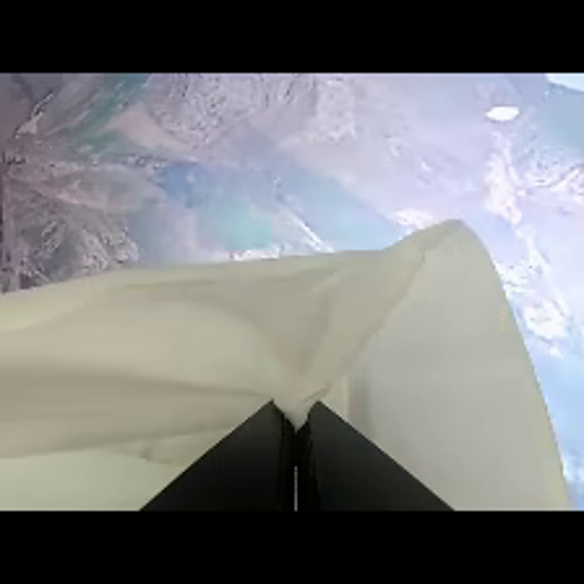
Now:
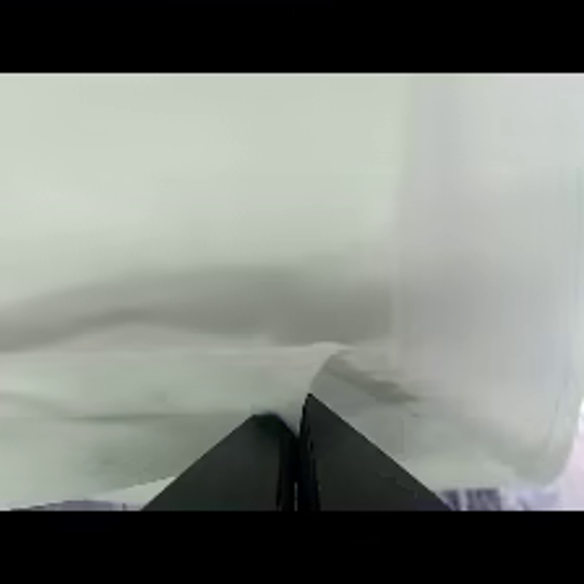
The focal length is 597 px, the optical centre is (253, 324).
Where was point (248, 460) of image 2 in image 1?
on the gripper
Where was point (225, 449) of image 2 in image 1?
on the gripper
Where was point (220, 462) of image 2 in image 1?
on the gripper
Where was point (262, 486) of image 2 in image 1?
on the gripper
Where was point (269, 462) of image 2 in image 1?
on the gripper
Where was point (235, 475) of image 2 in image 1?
on the gripper
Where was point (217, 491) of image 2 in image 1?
on the gripper
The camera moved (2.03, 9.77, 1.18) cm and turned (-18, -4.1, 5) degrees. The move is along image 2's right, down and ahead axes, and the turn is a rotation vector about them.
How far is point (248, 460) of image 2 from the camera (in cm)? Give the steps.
Match in image 1: it moves with the camera, so can't triangulate
Depth ≈ 11.7 cm
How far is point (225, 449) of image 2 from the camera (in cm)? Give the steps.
Match in image 1: it moves with the camera, so can't triangulate
Depth ≈ 12.3 cm
